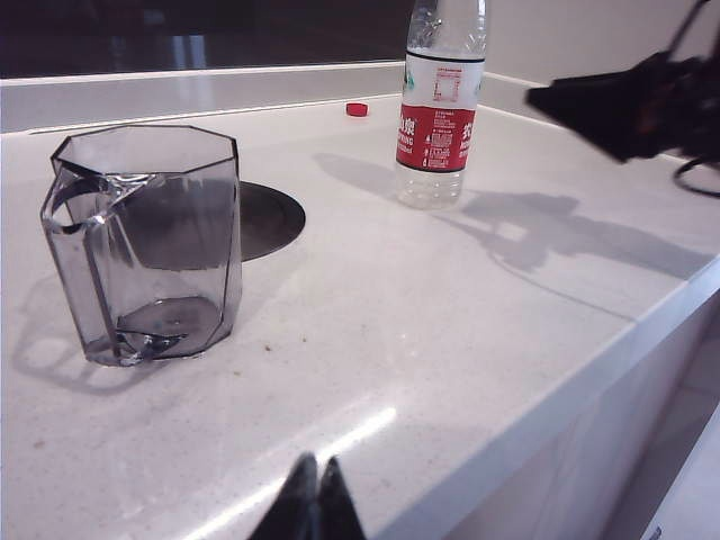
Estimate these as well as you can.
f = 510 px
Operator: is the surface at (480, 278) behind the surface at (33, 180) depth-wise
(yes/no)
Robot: No
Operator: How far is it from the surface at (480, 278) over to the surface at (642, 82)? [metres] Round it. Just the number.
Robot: 0.16
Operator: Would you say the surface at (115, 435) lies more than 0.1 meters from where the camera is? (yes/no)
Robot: Yes
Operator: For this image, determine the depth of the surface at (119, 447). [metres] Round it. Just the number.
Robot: 0.22
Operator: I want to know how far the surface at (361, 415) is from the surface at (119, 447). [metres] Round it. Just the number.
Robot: 0.11
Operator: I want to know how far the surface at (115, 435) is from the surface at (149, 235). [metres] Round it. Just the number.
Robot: 0.09
